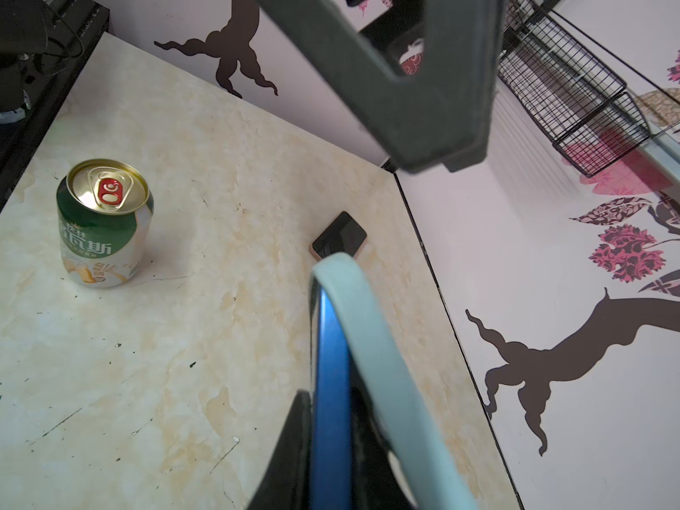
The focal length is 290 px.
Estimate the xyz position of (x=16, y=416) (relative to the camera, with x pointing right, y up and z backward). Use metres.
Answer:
(-0.248, -0.116, -0.212)

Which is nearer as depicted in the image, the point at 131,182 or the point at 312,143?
the point at 131,182

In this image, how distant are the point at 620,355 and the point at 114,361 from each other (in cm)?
68.1

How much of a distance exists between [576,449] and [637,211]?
370 millimetres

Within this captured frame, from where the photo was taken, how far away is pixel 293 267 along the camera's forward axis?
0.451 meters

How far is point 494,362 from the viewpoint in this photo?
602 mm

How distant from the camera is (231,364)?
1.064 ft

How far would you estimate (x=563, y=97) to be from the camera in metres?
0.547

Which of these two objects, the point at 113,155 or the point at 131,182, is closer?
the point at 131,182

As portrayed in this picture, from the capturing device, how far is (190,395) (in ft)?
0.939

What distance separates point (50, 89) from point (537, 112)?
80.9cm

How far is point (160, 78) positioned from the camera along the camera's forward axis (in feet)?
1.577

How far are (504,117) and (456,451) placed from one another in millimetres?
643

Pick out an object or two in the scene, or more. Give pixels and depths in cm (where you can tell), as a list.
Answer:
- phone (331, 353)
- green can (104, 221): 21.5 cm

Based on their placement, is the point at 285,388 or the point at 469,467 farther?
the point at 469,467

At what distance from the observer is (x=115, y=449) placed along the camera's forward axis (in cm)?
23.7

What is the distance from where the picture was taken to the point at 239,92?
660 mm

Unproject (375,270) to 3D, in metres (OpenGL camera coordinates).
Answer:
(0.068, -0.028, -0.573)
